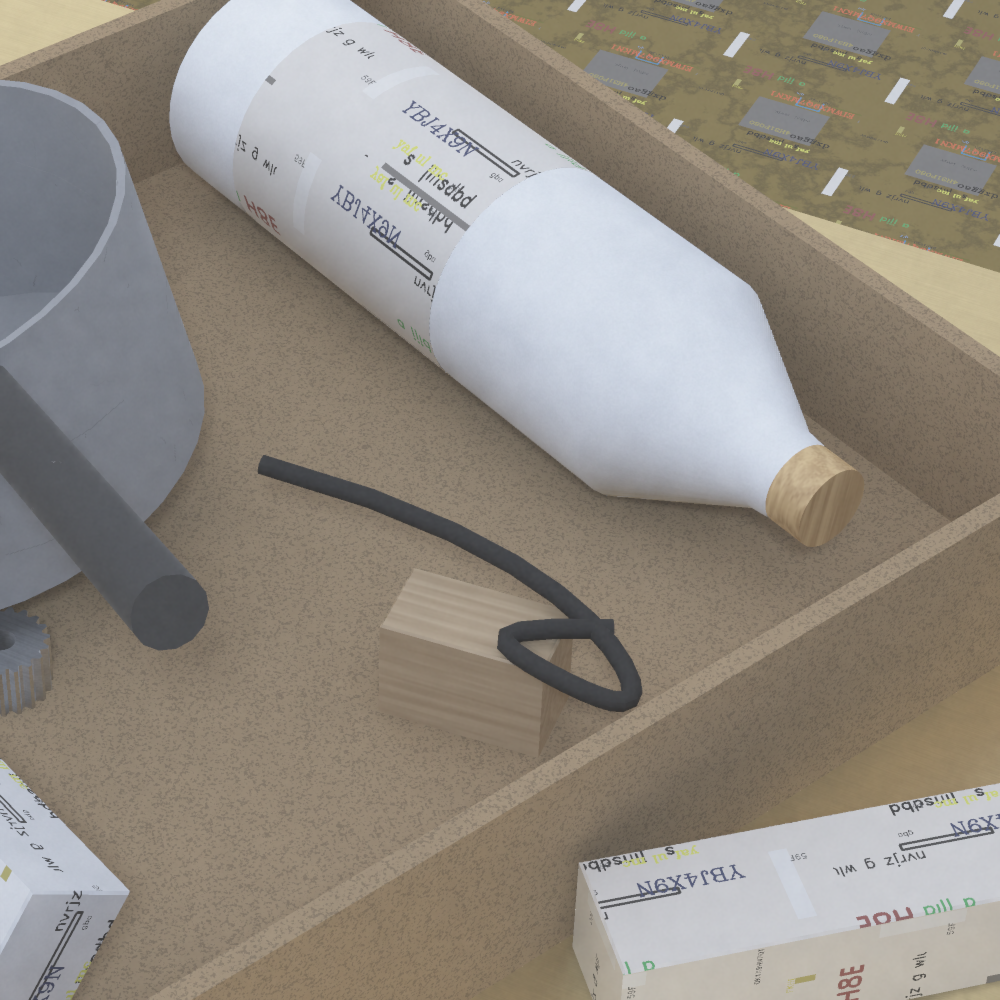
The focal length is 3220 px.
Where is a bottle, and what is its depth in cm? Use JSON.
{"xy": [504, 262], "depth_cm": 110.0}
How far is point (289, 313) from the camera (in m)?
1.20
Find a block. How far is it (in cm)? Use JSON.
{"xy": [466, 664], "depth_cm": 101.6}
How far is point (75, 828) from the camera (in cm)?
100.4
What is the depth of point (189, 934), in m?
0.97
